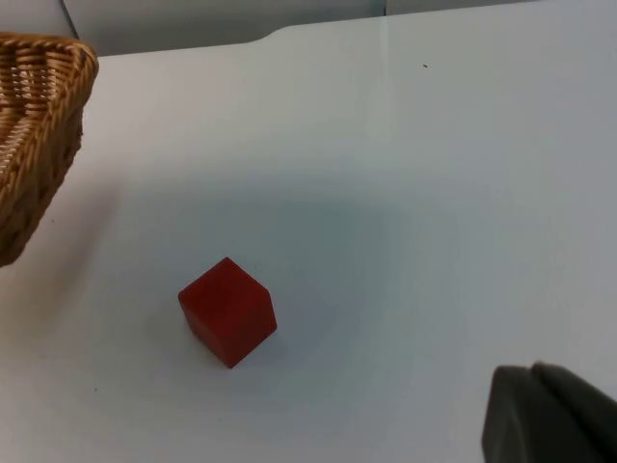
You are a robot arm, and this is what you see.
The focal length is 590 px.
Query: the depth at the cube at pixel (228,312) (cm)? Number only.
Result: 41.0
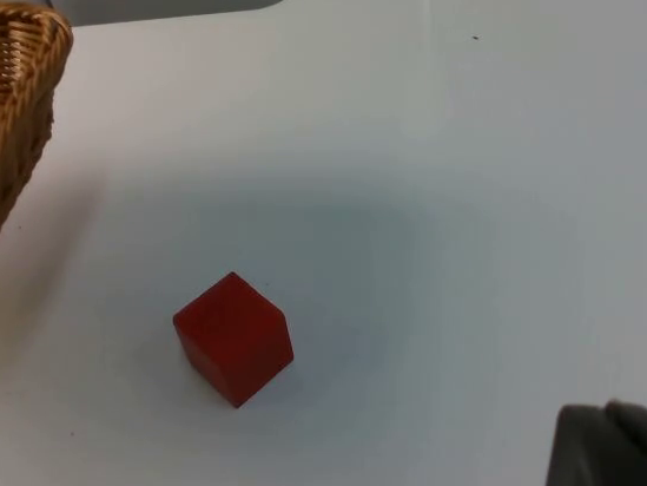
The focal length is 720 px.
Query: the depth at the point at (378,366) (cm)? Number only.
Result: 44.8
